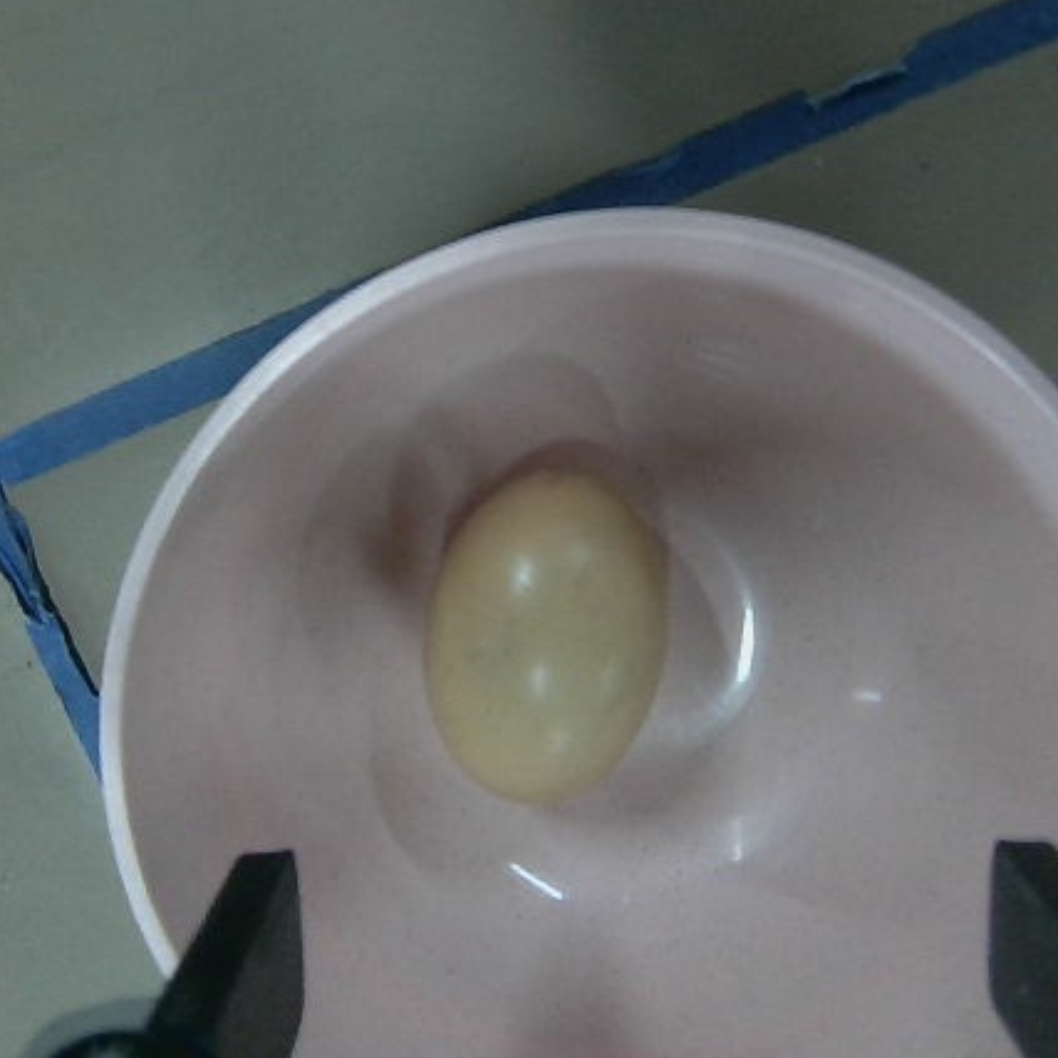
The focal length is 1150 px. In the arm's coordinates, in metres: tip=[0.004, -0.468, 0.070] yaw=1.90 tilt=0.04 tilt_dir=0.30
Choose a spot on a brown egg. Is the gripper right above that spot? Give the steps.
Brown egg: at (543, 638)
Going straight down, the gripper lands at: (619, 768)
Gap right in the image ≈ -0.013 m
Gap up in the image ≈ 0.023 m
Image right, in the arm's axes = (cos(yaw), sin(yaw)) = (cos(1.90), sin(1.90)) = (-0.323, 0.946)
Image up, in the arm's axes = (-sin(yaw), cos(yaw)) = (-0.946, -0.323)
Move = gap right × image right + gap up × image up = -0.013 × (-0.323, 0.946) + 0.023 × (-0.946, -0.323) = (-0.018, -0.020) m
New position = tip + move = (0.004, -0.468) + (-0.018, -0.020) = (-0.014, -0.488) m
Distance to move = √((-0.018)² + (-0.020)²) = 0.027 m
Lined up (within 0.02 m)? 0.027 ≥ 0.02, so no
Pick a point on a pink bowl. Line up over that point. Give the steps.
Pink bowl: at (937, 514)
Going straight down, the gripper lands at: (619, 768)
Gap right in the image ≈ 0.055 m
Gap up in the image ≈ 0.043 m
Image right, in the arm's axes = (cos(yaw), sin(yaw)) = (cos(1.90), sin(1.90)) = (-0.323, 0.946)
Image up, in the arm's axes = (-sin(yaw), cos(yaw)) = (-0.946, -0.323)
Move = gap right × image right + gap up × image up = 0.055 × (-0.323, 0.946) + 0.043 × (-0.946, -0.323) = (-0.058, 0.038) m
New position = tip + move = (0.004, -0.468) + (-0.058, 0.038) = (-0.054, -0.430) m
Distance to move = √((-0.058)² + 0.038²) = 0.069 m
Lined up to begin with (within 0.02 m)? 0.069 ≥ 0.02, so no
